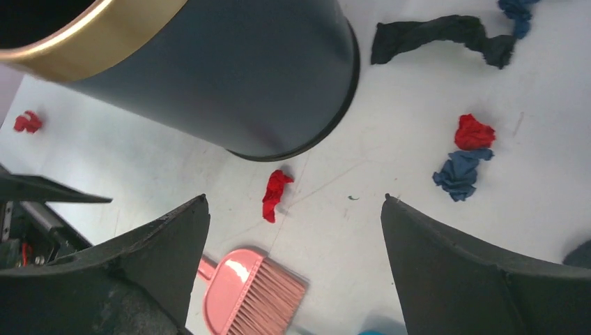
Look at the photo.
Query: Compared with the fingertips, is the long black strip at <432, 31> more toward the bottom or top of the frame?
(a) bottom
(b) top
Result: (b) top
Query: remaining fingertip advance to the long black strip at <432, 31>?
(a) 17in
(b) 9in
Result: (b) 9in
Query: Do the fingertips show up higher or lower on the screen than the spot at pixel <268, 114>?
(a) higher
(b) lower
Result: (b) lower
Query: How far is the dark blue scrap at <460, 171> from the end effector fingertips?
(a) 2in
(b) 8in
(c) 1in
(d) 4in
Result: (b) 8in
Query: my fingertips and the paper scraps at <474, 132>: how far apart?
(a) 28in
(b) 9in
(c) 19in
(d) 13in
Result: (b) 9in
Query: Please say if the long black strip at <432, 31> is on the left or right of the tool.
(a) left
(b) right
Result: (b) right
